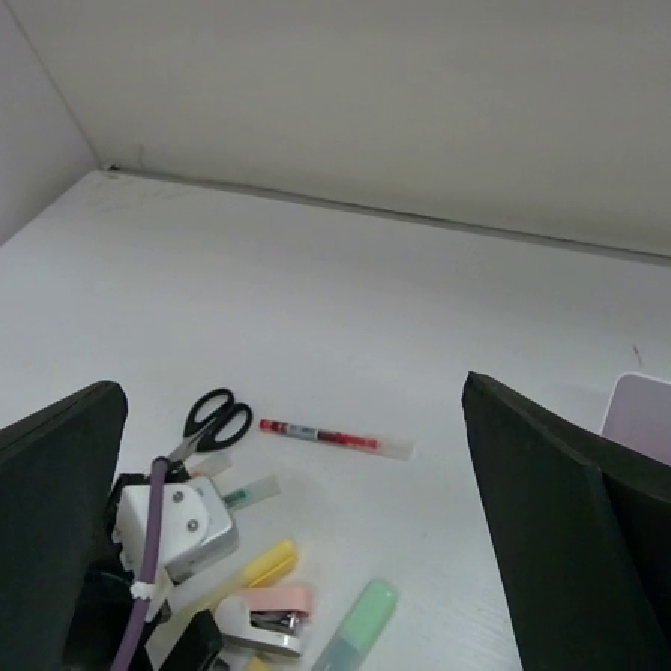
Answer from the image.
Fingertips to the yellow highlighter at (278, 559): how far in cm?
=> 33.4
I'd like the distance from the camera to the light green marker at (359, 632). Use cm.
=> 40.0
How far do I shift left or right to line up with the light green marker at (359, 632) in cm? Count left as positive.
=> -3.7
